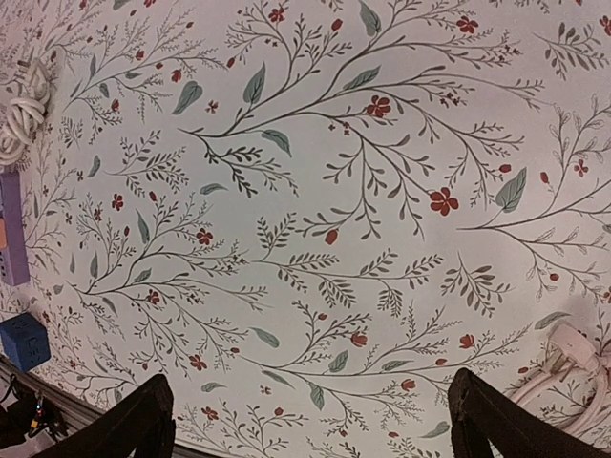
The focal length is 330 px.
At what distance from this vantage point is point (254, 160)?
23.1 cm

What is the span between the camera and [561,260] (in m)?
0.183

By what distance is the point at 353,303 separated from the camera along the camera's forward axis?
0.228 meters

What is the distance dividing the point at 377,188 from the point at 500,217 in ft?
0.286

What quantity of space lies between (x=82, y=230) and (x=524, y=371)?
0.438m

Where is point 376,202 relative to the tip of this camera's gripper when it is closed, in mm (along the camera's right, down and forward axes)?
(45, -69, 120)

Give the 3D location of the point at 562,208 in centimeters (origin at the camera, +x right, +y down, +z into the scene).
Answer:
(17.8, -1.3, 17.8)

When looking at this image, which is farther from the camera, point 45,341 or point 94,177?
point 45,341

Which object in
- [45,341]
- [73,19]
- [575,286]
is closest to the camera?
[575,286]

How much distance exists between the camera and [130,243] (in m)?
0.276

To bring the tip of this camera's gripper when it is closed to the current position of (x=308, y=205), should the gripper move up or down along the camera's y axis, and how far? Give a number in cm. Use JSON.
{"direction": "up", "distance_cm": 6.8}

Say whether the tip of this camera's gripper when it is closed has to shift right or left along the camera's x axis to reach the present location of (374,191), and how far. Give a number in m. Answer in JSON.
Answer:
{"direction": "right", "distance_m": 0.044}

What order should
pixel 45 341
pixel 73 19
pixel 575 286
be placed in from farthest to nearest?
1. pixel 45 341
2. pixel 73 19
3. pixel 575 286

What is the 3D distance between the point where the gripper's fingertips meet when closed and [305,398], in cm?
18.3

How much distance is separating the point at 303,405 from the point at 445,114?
0.833 feet

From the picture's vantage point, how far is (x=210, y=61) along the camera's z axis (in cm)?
22.9

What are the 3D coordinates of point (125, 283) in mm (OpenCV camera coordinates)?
(-180, 56, 286)

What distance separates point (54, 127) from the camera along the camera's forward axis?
29.0 centimetres

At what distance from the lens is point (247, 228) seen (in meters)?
0.241

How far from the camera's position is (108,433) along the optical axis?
2.25 inches

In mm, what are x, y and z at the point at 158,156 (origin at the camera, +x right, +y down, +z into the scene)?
(-127, -61, 254)

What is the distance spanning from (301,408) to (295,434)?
36 millimetres

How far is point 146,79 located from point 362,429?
362mm

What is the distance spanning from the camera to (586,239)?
175 millimetres

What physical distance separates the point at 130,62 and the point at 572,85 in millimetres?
369

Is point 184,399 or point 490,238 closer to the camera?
point 490,238

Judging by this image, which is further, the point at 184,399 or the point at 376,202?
the point at 184,399
